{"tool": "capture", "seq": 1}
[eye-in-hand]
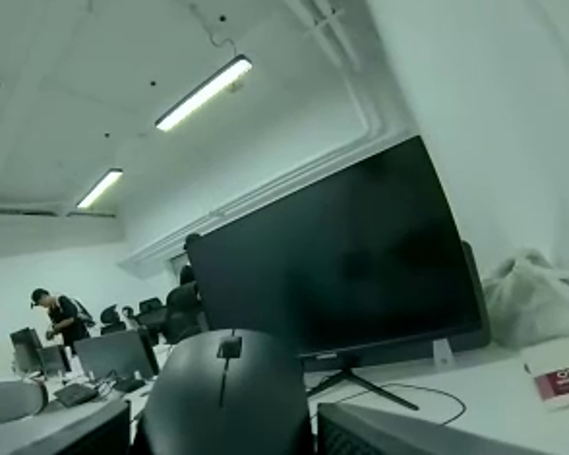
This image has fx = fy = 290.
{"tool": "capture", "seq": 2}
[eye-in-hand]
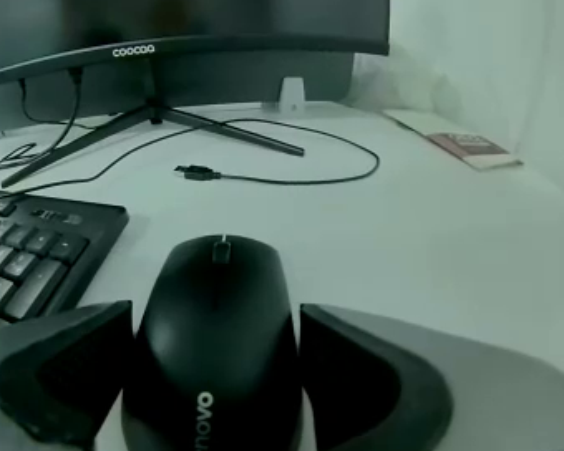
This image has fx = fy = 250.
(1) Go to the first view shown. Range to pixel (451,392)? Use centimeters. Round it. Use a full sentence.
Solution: In camera coordinates, pixel (451,392) has a depth of 47 centimetres.
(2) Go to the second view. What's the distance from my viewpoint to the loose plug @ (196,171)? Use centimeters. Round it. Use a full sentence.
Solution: The loose plug @ (196,171) has a depth from the camera of 21 centimetres.
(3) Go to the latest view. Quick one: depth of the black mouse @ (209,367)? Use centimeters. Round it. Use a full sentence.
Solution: The scene depth at the black mouse @ (209,367) is 9 centimetres.
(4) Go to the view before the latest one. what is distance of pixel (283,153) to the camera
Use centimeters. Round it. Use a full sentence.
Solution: In camera coordinates, pixel (283,153) has a depth of 355 centimetres.
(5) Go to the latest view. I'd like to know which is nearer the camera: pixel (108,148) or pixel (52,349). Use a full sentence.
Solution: Measured from the camera, the closer of pixel (108,148) and pixel (52,349) is pixel (52,349).
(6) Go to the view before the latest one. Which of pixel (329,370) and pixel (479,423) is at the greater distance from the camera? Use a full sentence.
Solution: For pixel (329,370) versus pixel (479,423), the deeper object is pixel (329,370).
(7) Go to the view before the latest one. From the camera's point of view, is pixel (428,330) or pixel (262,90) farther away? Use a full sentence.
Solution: Ranking pixel (262,90) and pixel (428,330) by depth, the farther comes out as pixel (262,90).
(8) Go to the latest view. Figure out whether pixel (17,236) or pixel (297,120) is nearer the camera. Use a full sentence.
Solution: Depth-wise, of pixel (297,120) and pixel (17,236), the nearer is pixel (17,236).
